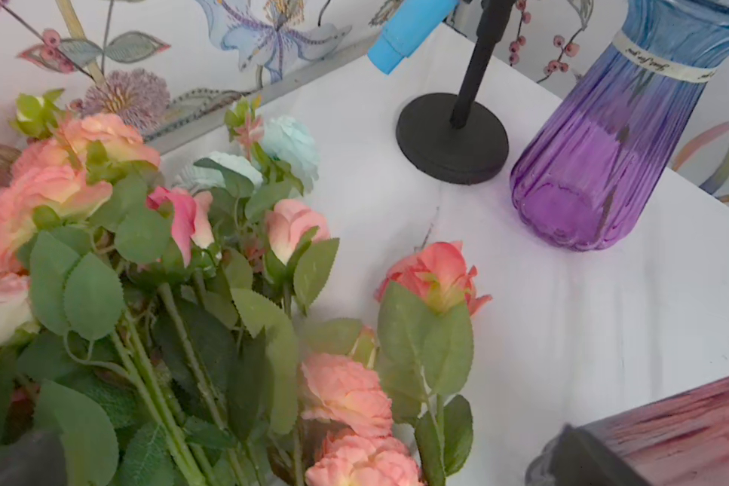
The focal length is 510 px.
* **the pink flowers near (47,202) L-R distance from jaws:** Left 0.143 m.
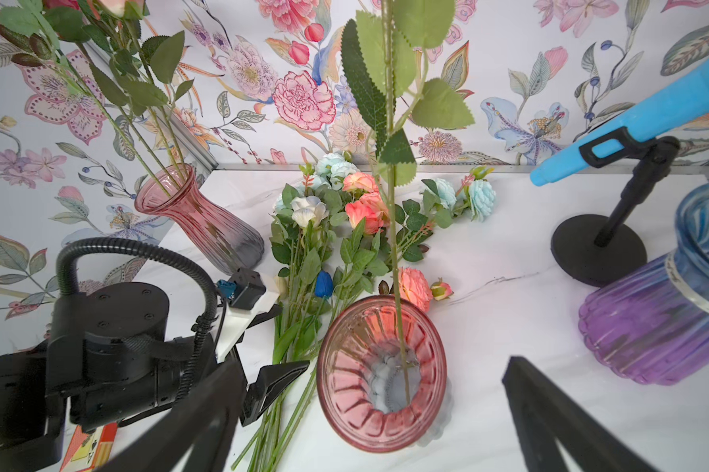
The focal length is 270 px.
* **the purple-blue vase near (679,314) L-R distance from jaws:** Right 0.270 m.
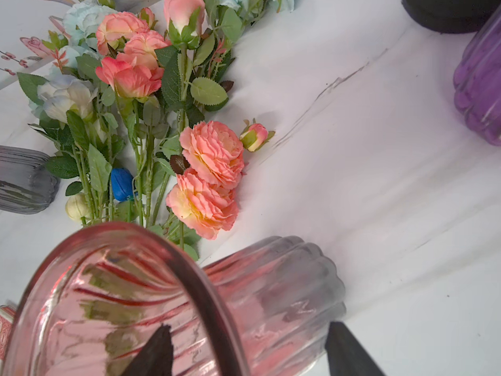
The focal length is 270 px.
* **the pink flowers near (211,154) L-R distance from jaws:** Left 0.037 m.
